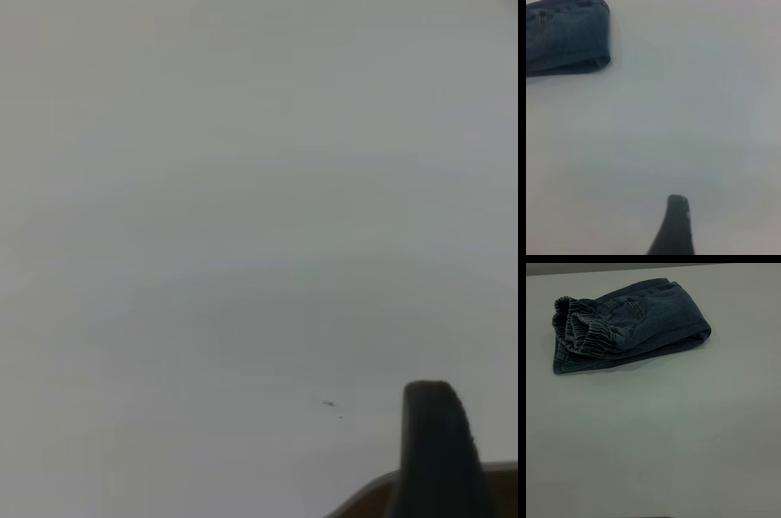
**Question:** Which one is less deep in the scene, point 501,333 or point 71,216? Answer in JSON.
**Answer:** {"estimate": "point 501,333"}

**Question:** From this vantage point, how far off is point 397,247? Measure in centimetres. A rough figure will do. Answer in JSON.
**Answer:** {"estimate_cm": 40}

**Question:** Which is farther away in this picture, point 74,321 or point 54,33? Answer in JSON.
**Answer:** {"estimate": "point 54,33"}

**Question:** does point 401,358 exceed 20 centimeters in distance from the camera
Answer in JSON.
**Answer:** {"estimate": true}

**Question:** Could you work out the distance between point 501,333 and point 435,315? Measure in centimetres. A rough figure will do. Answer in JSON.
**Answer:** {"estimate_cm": 3}

